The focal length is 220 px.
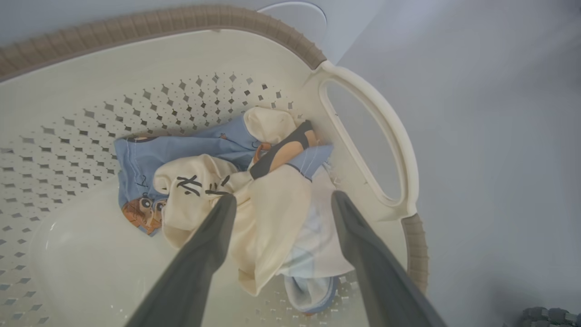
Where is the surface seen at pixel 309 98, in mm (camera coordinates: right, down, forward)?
(15, -57, 166)

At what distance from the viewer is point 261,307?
216 millimetres

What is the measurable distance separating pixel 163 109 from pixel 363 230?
182 millimetres

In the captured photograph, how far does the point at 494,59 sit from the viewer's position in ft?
1.558

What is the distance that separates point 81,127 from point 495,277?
542mm

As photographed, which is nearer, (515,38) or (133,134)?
(133,134)

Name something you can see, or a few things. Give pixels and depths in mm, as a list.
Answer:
- handle (397, 150): 131 mm

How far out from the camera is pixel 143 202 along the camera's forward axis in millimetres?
209

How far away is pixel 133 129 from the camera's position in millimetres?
184

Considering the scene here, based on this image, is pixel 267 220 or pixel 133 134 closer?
pixel 267 220

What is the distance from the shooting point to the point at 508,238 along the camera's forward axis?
0.360m

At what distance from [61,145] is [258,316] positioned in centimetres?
21.7

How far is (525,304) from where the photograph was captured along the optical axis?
33.8 cm

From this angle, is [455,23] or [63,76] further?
[455,23]

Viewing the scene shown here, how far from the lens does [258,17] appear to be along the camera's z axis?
5.65 inches

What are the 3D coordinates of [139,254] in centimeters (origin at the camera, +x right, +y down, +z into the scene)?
(-15.5, 8.2, 22.7)

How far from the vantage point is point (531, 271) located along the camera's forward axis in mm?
356

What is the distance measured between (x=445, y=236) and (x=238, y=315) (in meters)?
0.306
